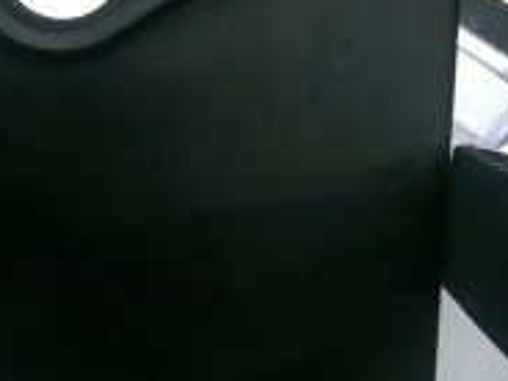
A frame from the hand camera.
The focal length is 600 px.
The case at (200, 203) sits nine centimetres from the camera.
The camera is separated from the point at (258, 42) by nine centimetres.
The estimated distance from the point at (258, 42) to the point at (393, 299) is four centimetres.
